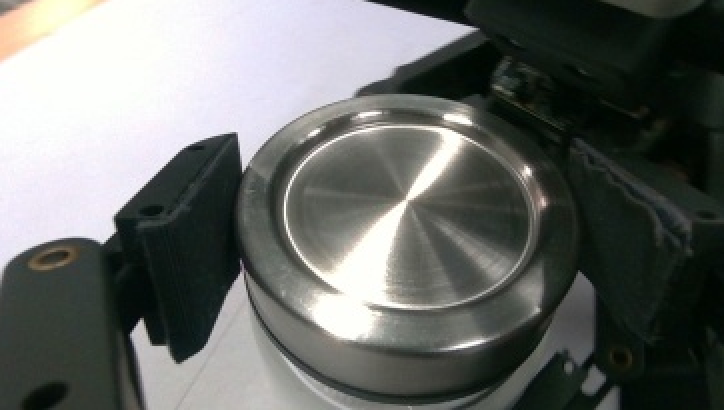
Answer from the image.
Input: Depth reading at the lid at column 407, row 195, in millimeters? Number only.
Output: 96
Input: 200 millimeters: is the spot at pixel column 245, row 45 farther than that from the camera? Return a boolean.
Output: True
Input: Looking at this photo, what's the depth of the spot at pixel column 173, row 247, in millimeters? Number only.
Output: 73
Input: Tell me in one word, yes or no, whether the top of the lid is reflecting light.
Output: Yes
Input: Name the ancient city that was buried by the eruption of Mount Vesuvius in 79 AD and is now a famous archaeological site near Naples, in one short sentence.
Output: The city was Pompeii.
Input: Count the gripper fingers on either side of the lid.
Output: Two
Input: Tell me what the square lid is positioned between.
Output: The lid is round, not square; it's between the gripper fingers.
